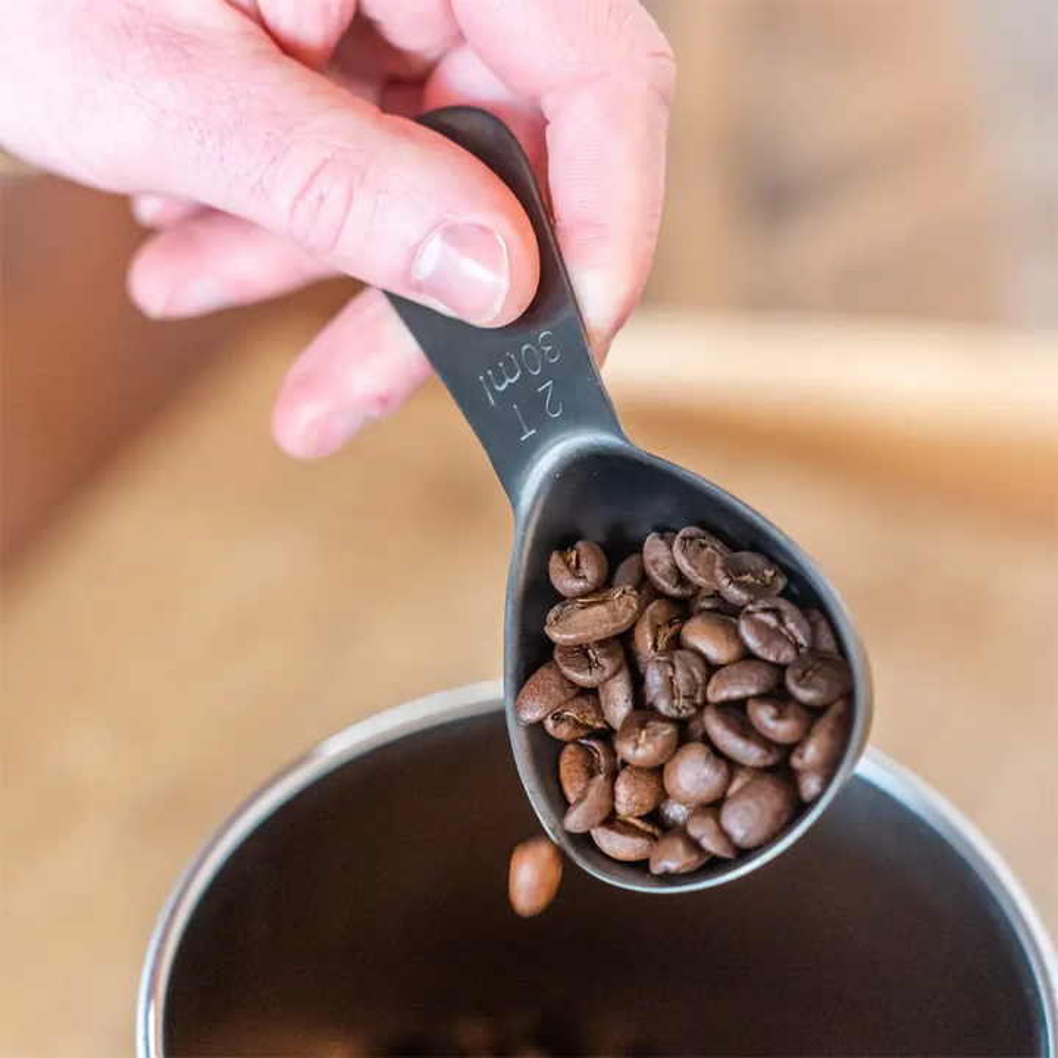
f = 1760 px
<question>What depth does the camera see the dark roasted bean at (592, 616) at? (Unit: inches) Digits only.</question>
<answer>8.4</answer>
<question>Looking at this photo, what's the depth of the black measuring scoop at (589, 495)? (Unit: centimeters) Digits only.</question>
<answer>22.3</answer>
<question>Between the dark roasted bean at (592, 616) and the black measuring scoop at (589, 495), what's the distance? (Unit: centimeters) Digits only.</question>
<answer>1.8</answer>
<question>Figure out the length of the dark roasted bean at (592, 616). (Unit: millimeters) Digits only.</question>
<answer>12</answer>
